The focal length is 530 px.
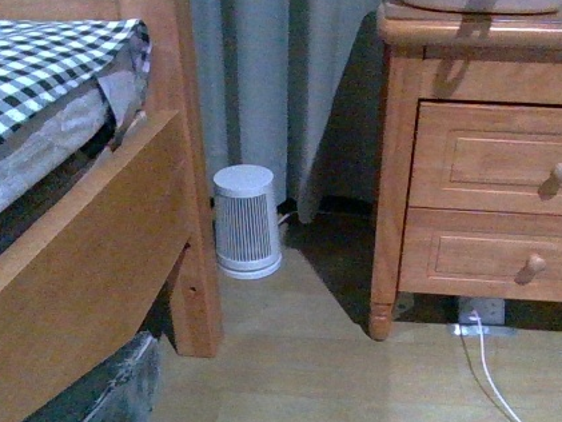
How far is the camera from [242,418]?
2.388 ft

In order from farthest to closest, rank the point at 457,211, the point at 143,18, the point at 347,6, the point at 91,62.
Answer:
the point at 347,6 > the point at 457,211 > the point at 143,18 > the point at 91,62

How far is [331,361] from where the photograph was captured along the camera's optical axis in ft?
2.698

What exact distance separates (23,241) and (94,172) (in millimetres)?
118

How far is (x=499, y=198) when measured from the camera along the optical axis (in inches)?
27.11

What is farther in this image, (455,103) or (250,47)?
(250,47)

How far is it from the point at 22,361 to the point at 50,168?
14.9 cm

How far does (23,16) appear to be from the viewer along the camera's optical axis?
59.3 cm

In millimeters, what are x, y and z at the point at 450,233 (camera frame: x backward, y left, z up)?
(-725, -236, -31)

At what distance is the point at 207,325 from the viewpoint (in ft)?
2.515

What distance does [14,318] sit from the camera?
1.063 ft

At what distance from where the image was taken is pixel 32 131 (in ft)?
1.299

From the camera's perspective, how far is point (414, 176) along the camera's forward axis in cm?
69.9

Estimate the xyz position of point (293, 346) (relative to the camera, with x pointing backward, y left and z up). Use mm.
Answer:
(-855, -20, -220)

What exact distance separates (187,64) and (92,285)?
0.311 meters

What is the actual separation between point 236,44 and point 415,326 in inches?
22.52

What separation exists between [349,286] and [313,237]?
7.45 inches

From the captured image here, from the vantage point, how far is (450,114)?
2.144 feet

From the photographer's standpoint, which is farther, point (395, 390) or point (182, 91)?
point (395, 390)

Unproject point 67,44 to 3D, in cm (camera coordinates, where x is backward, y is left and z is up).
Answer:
(-48.1, 18.3, 14.2)

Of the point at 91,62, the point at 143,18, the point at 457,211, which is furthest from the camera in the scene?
the point at 457,211

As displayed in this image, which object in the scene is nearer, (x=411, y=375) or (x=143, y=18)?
(x=143, y=18)

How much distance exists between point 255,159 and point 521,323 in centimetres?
54.7
